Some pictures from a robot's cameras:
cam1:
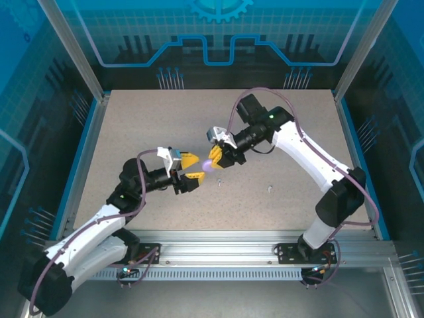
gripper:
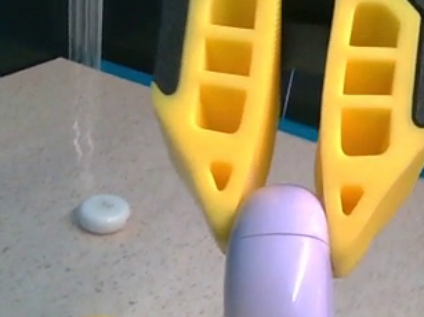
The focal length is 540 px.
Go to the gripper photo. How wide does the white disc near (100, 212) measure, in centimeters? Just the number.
5.4
